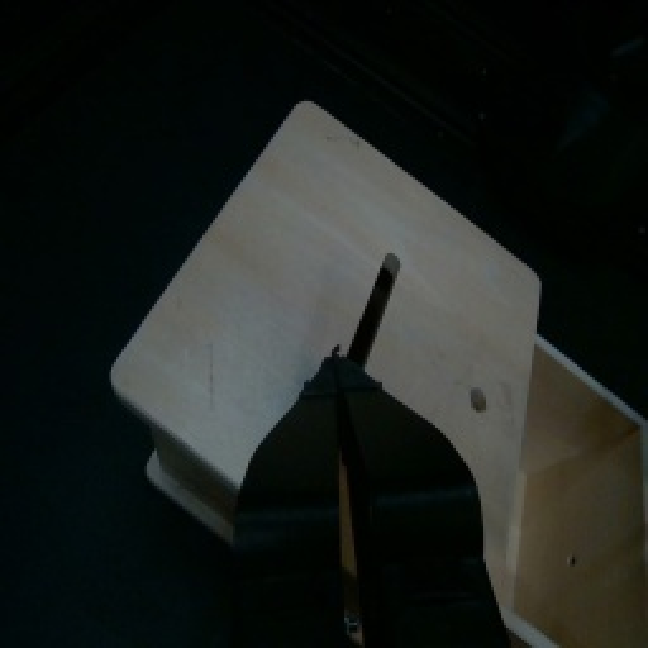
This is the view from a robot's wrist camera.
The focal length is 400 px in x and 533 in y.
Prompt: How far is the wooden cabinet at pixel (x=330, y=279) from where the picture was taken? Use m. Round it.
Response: 0.19

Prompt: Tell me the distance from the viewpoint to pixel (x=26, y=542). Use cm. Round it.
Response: 21

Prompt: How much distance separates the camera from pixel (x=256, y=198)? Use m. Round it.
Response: 0.19

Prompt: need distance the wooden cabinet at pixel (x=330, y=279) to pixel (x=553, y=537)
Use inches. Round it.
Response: 7

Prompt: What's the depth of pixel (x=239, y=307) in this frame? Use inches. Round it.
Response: 7

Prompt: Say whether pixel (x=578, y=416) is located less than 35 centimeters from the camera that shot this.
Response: Yes.

